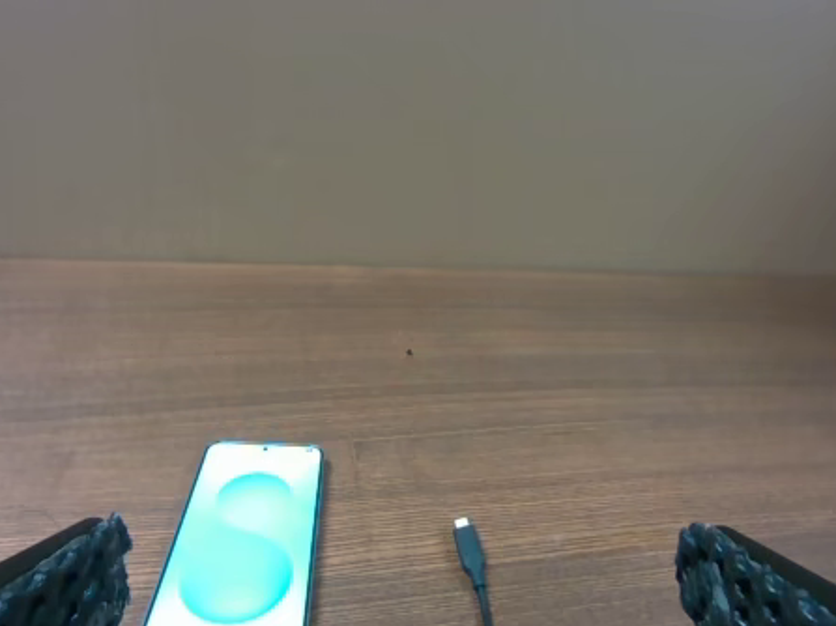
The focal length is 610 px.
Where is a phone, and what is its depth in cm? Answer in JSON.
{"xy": [229, 613], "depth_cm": 26.5}
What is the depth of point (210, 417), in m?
0.39
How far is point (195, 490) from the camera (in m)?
0.33
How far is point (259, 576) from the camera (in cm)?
28.3
